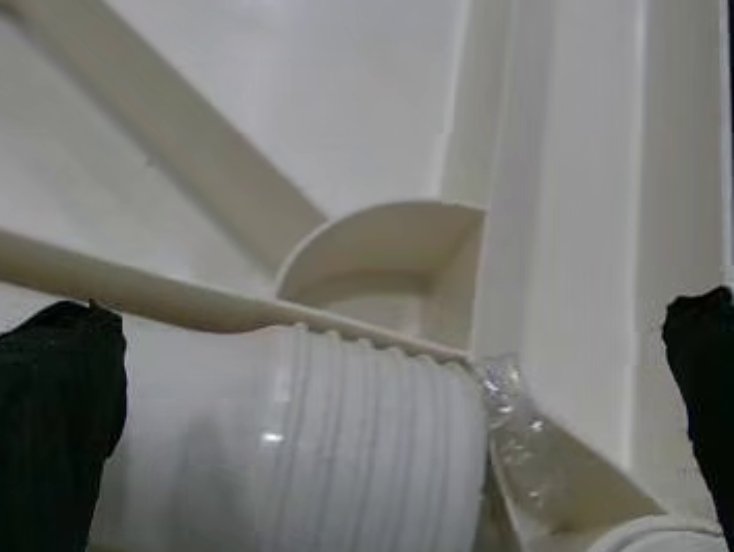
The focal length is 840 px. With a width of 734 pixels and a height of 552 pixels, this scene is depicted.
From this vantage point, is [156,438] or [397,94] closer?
[156,438]

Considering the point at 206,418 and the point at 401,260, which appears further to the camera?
the point at 401,260

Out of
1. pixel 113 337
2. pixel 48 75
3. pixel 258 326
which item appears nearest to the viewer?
pixel 113 337

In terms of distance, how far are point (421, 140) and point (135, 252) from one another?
72 millimetres

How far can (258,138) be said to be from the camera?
0.191 meters

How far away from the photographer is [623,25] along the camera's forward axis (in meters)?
0.230

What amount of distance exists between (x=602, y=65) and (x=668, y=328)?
135 mm

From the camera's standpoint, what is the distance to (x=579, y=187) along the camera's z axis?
20.6 centimetres

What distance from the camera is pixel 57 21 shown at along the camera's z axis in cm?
18.1

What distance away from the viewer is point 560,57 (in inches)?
8.65

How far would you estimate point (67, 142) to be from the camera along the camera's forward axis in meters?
0.183

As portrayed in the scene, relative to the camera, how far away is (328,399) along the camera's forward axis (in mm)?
129

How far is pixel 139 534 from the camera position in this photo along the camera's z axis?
124 mm

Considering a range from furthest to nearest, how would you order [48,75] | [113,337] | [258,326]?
[48,75] > [258,326] > [113,337]

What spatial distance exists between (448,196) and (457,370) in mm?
61

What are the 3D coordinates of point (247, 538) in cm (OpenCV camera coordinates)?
(-1.7, 3.7, 12.2)

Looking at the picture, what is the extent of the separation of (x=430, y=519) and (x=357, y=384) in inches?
0.88

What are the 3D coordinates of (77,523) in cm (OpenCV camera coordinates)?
(-3.0, 2.6, 8.8)

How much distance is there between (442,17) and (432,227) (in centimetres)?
6.8

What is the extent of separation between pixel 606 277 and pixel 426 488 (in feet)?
0.299

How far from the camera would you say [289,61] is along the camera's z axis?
0.659 ft

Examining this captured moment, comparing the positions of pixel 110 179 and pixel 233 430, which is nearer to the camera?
pixel 233 430

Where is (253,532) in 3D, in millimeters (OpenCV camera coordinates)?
(-16, 36, 122)
